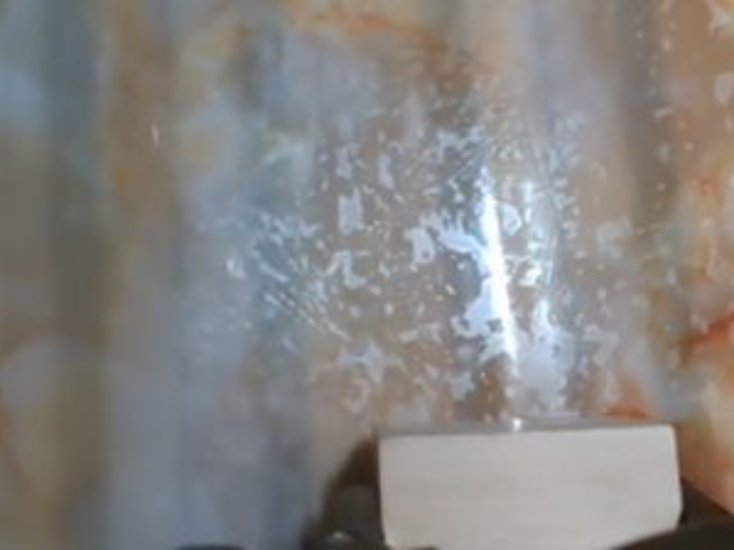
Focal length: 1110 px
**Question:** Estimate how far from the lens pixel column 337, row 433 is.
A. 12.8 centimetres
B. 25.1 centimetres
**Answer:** B

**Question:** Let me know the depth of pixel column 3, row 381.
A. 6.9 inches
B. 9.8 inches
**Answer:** B

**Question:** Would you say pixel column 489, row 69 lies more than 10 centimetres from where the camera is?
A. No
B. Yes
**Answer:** B

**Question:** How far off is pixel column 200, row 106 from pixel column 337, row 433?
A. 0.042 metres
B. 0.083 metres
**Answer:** B

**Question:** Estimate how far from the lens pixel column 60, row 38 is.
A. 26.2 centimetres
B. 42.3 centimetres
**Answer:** A

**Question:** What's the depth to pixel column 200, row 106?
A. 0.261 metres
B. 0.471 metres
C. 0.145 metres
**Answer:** A

